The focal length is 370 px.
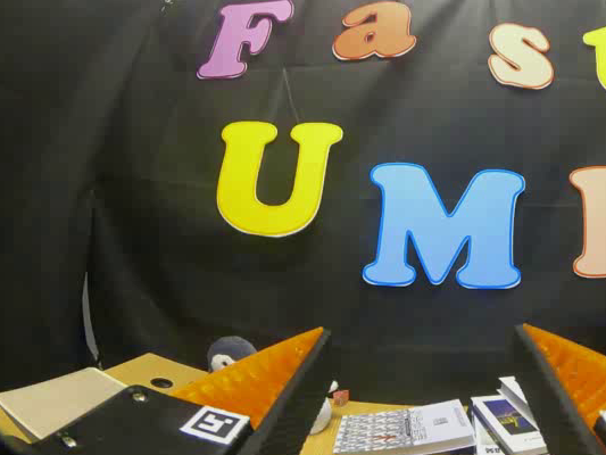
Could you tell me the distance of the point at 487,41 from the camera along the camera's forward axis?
786 mm

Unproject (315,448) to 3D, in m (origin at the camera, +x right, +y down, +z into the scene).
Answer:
(-0.020, 0.485, 0.604)

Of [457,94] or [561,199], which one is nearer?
[561,199]

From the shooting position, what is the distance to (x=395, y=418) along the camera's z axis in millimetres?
636

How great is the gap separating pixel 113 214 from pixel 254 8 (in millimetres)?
906

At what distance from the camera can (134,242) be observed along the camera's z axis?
1.091m

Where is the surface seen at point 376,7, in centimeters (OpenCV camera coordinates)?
(17.2, -75.2, 92.4)

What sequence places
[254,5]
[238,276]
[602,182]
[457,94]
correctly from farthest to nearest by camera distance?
[254,5], [238,276], [457,94], [602,182]

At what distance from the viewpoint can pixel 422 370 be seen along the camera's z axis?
0.778 m

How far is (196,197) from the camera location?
3.361ft

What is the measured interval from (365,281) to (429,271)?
5.83 inches

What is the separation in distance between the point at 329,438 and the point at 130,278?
0.783 metres

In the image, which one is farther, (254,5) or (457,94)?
(254,5)

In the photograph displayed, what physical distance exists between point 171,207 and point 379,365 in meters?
0.734

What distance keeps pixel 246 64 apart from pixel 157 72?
1.240ft

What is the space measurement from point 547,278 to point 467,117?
18.80 inches

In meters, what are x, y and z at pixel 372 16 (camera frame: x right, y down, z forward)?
(0.160, -0.708, 0.925)

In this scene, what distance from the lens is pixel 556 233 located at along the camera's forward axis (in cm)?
69.1

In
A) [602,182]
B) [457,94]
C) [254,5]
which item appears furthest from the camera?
[254,5]

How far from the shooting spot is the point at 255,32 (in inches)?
41.59

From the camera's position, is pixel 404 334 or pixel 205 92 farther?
pixel 205 92

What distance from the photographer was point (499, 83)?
762 mm

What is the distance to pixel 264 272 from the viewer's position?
93.2cm
